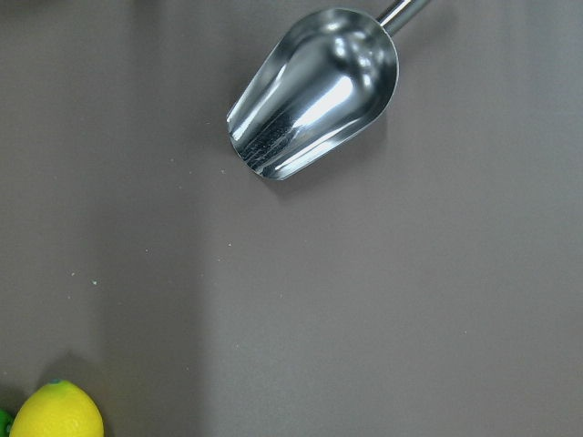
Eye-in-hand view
Please give distance of the surface at 560,400 from the surface at 242,196. (Unit: inches) Just the number.
13.2
what is distance of the surface at 229,240 to the camera
(Unit: inches) Just the number.
14.3
I'd like the distance from the camera to the surface at 560,400. (Unit: inches) Just the number.
14.7
Give me the depth of the surface at 510,403. (Unit: inches) Just the number.
14.6
Compute the depth of the surface at 371,140 in camera coordinates. (Unit: inches) Just the number.
14.4
Please report the distance between the lens and the surface at 337,288. (Unit: inches) Just the number.
14.4
